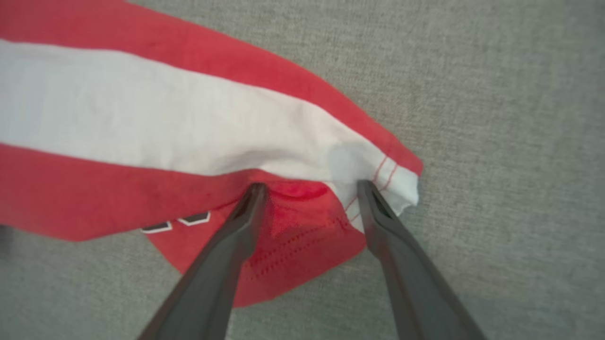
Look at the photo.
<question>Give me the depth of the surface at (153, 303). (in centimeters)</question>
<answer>10.9 centimeters</answer>
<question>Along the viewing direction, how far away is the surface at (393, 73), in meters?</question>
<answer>0.086 meters</answer>
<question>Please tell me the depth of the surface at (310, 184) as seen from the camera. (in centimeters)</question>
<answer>9.5 centimeters</answer>
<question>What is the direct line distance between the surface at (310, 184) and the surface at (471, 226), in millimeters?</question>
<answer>62 millimeters</answer>
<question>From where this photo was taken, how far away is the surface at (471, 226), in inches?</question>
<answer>3.4 inches</answer>
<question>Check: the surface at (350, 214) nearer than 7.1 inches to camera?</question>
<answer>yes</answer>
